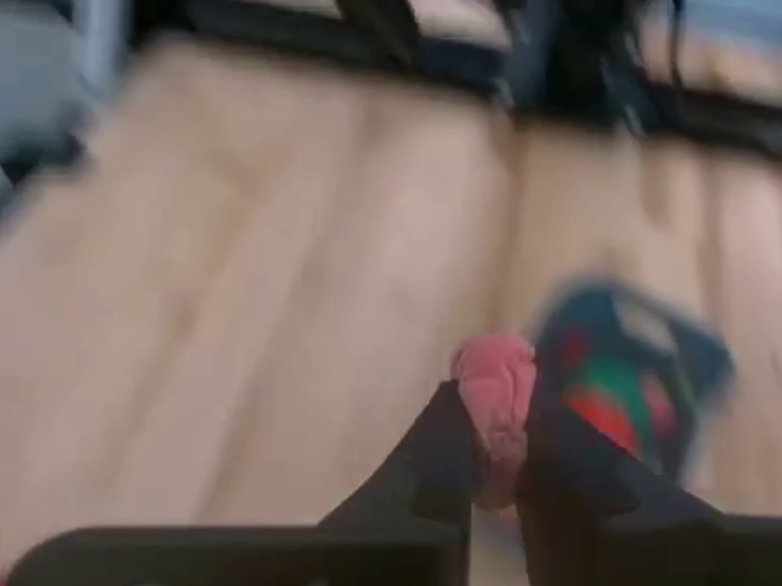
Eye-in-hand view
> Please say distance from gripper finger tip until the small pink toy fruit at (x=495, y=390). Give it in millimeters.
13 millimeters
